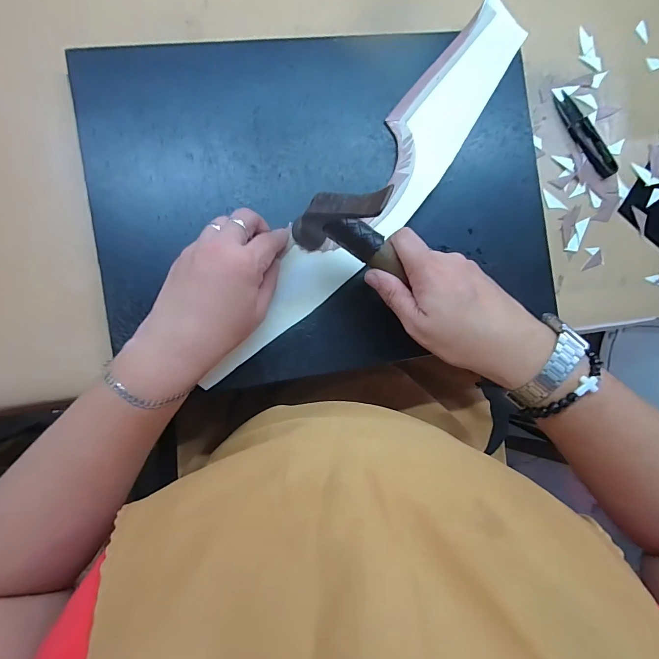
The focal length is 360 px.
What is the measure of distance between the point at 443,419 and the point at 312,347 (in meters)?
0.184

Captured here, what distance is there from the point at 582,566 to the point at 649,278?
37.2cm

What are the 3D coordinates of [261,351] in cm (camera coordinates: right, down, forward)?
(-6.0, 1.9, 31.4)

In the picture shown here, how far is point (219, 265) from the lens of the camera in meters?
0.241

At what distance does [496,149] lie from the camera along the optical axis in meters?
0.348

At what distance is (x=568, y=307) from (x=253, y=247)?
1.076 ft

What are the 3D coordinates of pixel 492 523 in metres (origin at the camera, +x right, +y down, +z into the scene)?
(0.071, 0.084, 0.154)

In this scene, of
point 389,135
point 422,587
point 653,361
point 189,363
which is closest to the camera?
point 422,587

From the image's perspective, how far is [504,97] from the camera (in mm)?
350

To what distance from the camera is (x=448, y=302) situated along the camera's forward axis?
25.4 cm

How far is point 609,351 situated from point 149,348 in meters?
0.738

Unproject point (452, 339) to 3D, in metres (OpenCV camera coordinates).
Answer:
(0.087, 0.007, 0.255)

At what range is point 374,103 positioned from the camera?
1.105ft

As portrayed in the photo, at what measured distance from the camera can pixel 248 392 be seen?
1.428ft

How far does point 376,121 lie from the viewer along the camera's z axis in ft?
1.102

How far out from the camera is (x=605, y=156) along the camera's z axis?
15.08 inches

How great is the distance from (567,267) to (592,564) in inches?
12.33

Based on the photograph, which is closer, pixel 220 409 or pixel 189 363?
pixel 189 363

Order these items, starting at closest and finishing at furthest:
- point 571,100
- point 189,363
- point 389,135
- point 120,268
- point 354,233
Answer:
point 189,363 < point 354,233 < point 120,268 < point 389,135 < point 571,100

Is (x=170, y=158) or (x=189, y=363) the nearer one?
(x=189, y=363)

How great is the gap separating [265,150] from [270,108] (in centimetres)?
3.8

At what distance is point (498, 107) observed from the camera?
348 millimetres

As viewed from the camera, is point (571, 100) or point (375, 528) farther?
point (571, 100)
